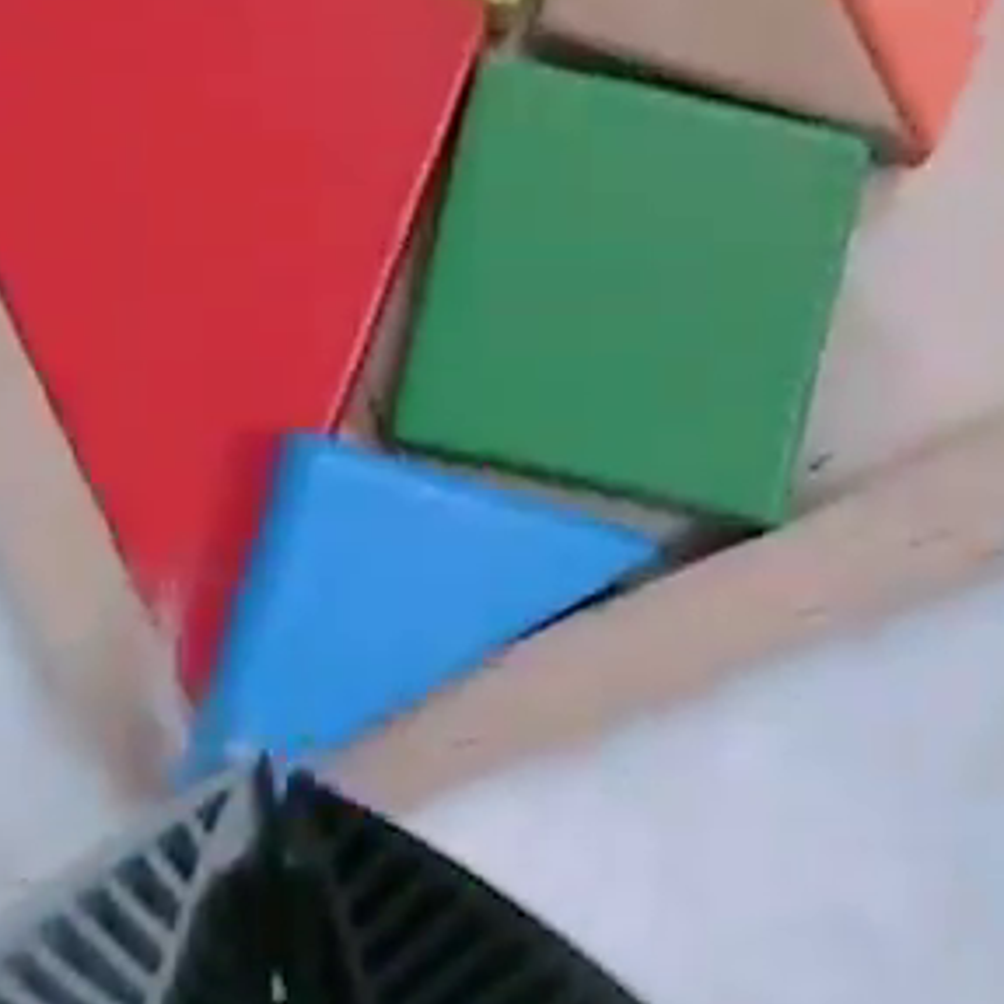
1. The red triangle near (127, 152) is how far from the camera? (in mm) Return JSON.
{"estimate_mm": 139}
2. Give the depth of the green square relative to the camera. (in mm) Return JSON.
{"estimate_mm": 138}
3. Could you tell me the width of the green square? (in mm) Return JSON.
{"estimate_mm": 35}
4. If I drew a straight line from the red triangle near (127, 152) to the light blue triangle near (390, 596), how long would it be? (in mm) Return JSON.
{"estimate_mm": 45}
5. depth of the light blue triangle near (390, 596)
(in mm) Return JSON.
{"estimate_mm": 140}
